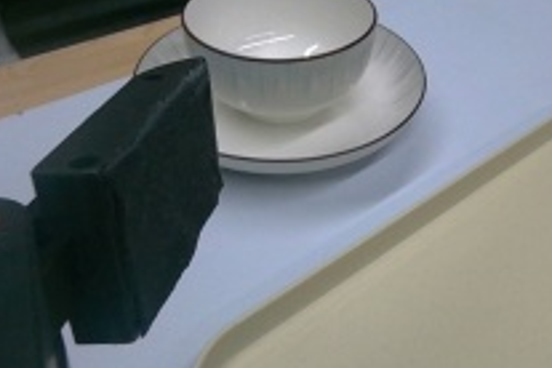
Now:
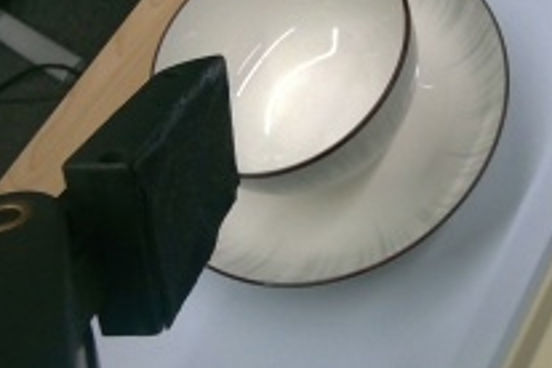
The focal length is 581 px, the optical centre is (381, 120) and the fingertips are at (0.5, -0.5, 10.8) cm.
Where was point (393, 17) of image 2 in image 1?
[361, 21]
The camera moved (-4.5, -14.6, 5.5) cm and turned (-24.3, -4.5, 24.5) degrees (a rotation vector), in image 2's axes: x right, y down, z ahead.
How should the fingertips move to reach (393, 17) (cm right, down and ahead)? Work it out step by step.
In image 1: (361, 21)
Lens distortion: small
Without the rotation = (361, 21) rotated by (24.3, 4.5, -24.5) degrees = (301, -250)
Parallax in y = -250 - 17 = -267 px
Pixels from centre = -250 - 120 = -370 px
Depth = (focal length · move down - pixels from centre · move ahead) / parallax = (581 · (-14.6) - (-370) · 5.5) / (-267) = (-8482.6 - (-2035)) / (-267) = -6447.6 / (-267) = 24.1 cm
Right of the camera = (x - centre x) · depth / focal length = (393 - 381) · 24.1 / 581 = 0.5 cm
Down from the camera = (y - centre y) · depth / focal length = (17 - 120) · 24.1 / 581 = -4.3 cm
Offset = (right, down, depth) - fingertips = (0.5, -4.3, 24.1) - (0.5, -0.5, 10.8) = (0.0, -3.8, 13.3) cm
Between the fingers? no
